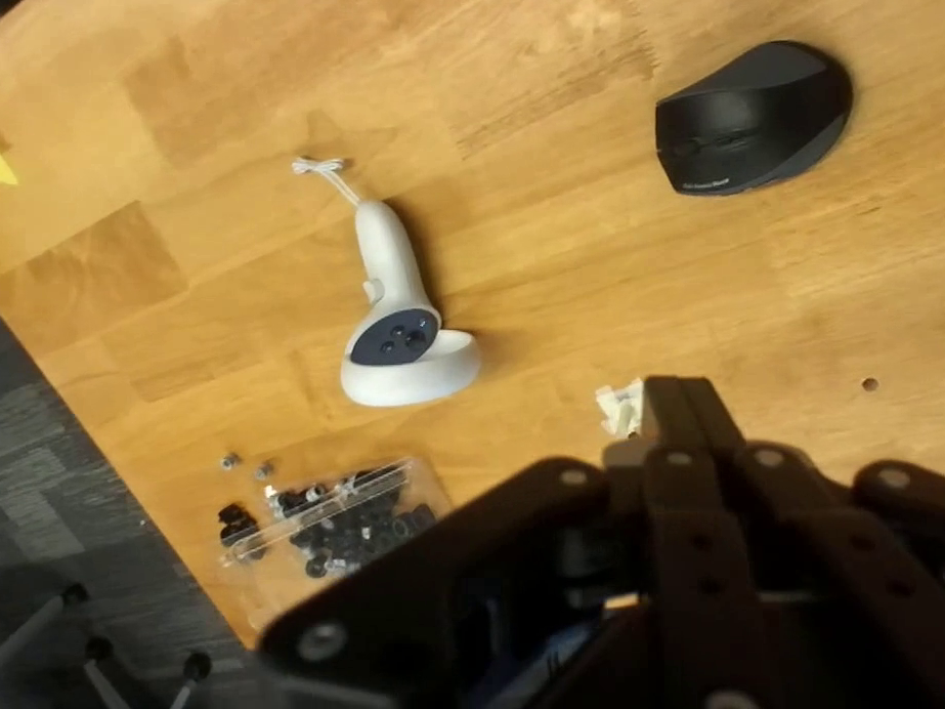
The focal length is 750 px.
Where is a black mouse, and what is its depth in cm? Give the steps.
Pixel: (749, 126)
Endpoints: (726, 65), (785, 177)
Span in the image = sqrt((785 - 726)**2 + (177 - 65)**2) = 127 px
Actual span ~ 6.6 cm
Distance from the camera = focal length * actual span / span in the image = 750 * 6.6 / 127 = 39.0 cm
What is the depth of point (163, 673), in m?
2.49
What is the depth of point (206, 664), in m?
2.39
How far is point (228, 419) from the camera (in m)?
0.66
